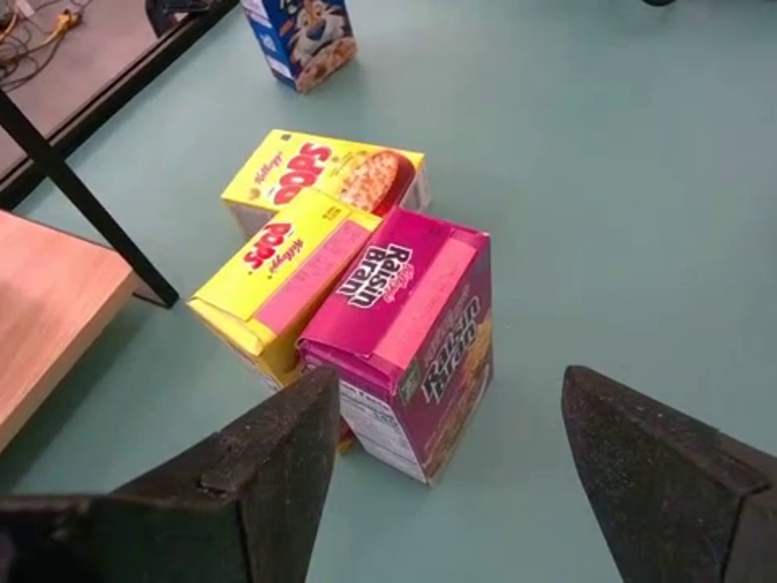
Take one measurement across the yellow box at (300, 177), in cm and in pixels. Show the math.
Actual span ≈ 13.2 cm
Edges: (227, 188), (422, 159)
Span in the image = √((422 - 227)² + (188 - 159)²) = 197 px
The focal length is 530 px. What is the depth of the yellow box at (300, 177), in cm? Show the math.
Depth = focal length × actual span / span in the image = 530 × 13.2 / 197 = 35.5 cm
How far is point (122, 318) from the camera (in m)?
0.358
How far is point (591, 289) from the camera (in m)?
0.318
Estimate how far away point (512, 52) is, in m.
0.460
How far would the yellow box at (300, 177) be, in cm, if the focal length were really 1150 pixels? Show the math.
Depth = focal length × actual span / span in the image = 1150 × 13.2 / 197 = 77.1 cm
